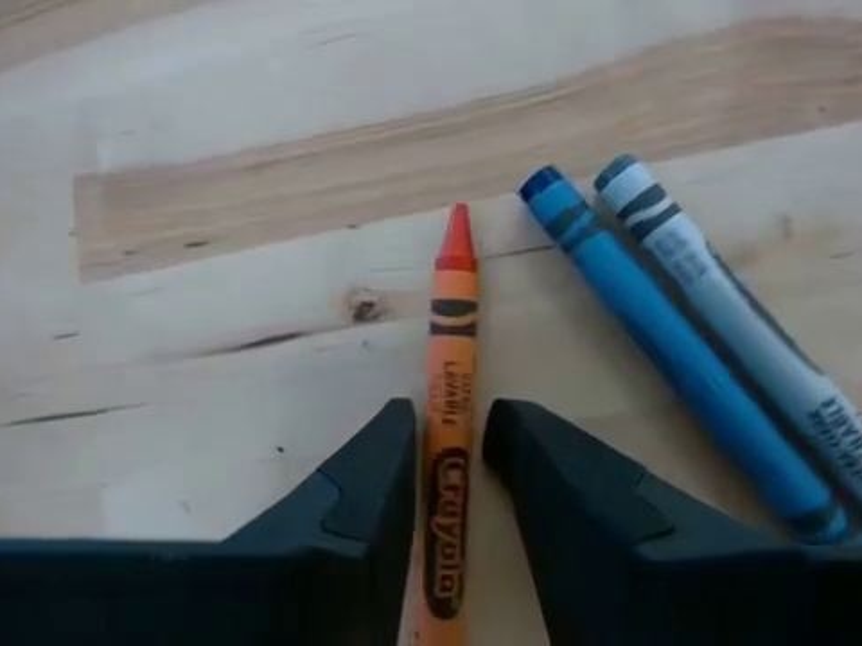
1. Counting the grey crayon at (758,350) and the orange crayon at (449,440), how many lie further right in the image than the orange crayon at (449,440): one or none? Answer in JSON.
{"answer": "one"}
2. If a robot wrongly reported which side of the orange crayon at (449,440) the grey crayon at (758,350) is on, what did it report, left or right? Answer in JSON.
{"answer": "left"}
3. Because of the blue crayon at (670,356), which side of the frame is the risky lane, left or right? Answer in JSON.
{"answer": "right"}
